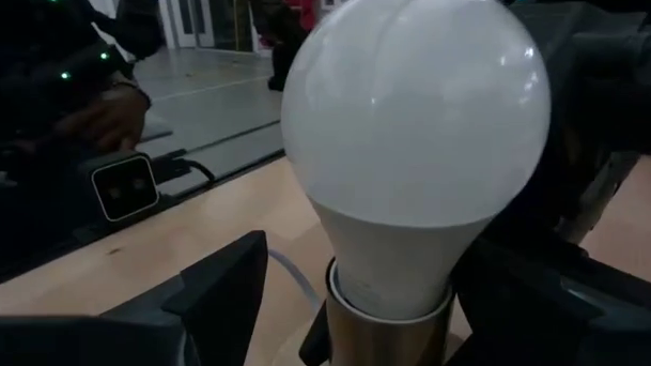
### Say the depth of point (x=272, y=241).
9.9 in.

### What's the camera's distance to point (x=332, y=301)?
3.8 in.

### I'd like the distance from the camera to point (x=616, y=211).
11.1 in.

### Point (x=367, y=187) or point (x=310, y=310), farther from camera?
Point (x=310, y=310).

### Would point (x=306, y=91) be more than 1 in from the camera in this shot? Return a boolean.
True

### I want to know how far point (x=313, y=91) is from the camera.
2.6 in.

